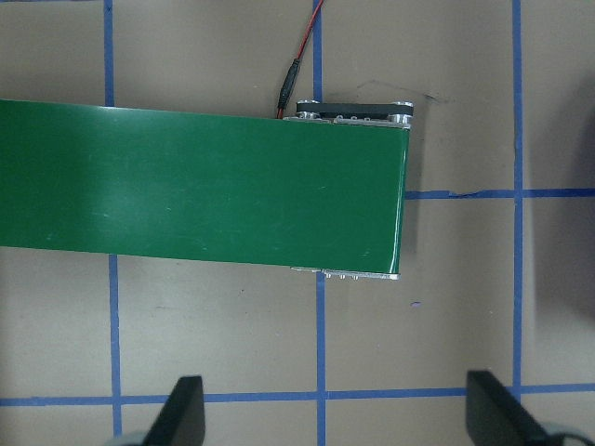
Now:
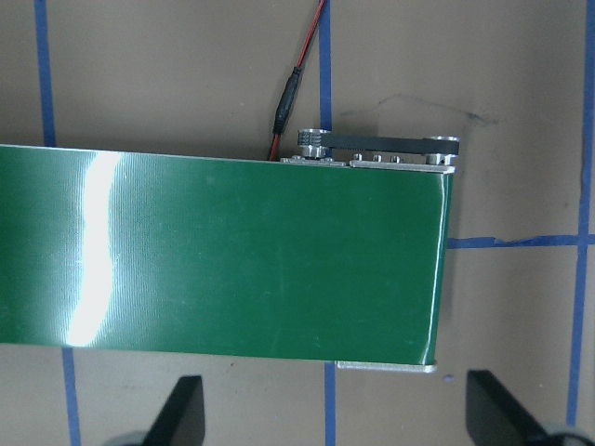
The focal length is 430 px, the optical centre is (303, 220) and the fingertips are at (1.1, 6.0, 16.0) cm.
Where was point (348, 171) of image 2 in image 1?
[331, 126]
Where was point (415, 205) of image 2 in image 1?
[381, 152]
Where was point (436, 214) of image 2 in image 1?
[397, 159]
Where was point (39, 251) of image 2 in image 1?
[92, 178]
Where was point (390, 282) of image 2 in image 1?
[363, 209]
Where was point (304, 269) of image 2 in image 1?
[297, 197]
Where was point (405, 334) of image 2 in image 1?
[376, 249]
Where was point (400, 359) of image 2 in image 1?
[372, 267]
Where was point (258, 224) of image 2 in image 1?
[263, 163]
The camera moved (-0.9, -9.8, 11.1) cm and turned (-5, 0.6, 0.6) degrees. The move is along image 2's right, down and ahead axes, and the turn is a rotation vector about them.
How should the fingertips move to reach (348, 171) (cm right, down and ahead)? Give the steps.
Match in image 1: (331, 126)
Lens distortion: small
Without the rotation = (331, 126) rotated by (5, -0.6, -0.6) degrees = (326, 86)
Shift in y = 86 - 171 = -85 px
Pixels from centre = 86 - 220 = -134 px
Depth = (focal length * move down - pixels from centre * move ahead) / shift = (430 * (-9.8) - (-134) * 11.1) / (-85) = (-4214 - (-1487.4)) / (-85) = -2726.6 / (-85) = 32.1 cm
Right of the camera = (x - centre x) * depth / focal length = (348 - 303) * 32.1 / 430 = 3.4 cm
Down from the camera = (y - centre y) * depth / focal length = (171 - 220) * 32.1 / 430 = -3.7 cm
Offset = (right, down, depth) - fingertips = (3.4, -3.7, 32.1) - (1.1, 6.0, 16.0) = (2.3, -9.7, 16.1) cm
Is that point where the fingertips would close? no
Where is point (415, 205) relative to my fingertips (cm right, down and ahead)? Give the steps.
Match in image 1: (381, 152)
Lens distortion: small
Without the rotation = (381, 152) rotated by (5, -0.6, -0.6) degrees = (377, 112)
Shift in y = 112 - 205 = -93 px
Pixels from centre = 112 - 220 = -108 px
Depth = (focal length * move down - pixels from centre * move ahead) / shift = (430 * (-9.8) - (-108) * 11.1) / (-93) = (-4214 - (-1198.8)) / (-93) = -3015.2 / (-93) = 32.4 cm
Right of the camera = (x - centre x) * depth / focal length = (415 - 303) * 32.4 / 430 = 8.4 cm
Down from the camera = (y - centre y) * depth / focal length = (205 - 220) * 32.4 / 430 = -1.1 cm
Offset = (right, down, depth) - fingertips = (8.4, -1.1, 32.4) - (1.1, 6.0, 16.0) = (7.3, -7.1, 16.4) cm
Is that point where the fingertips would close? no
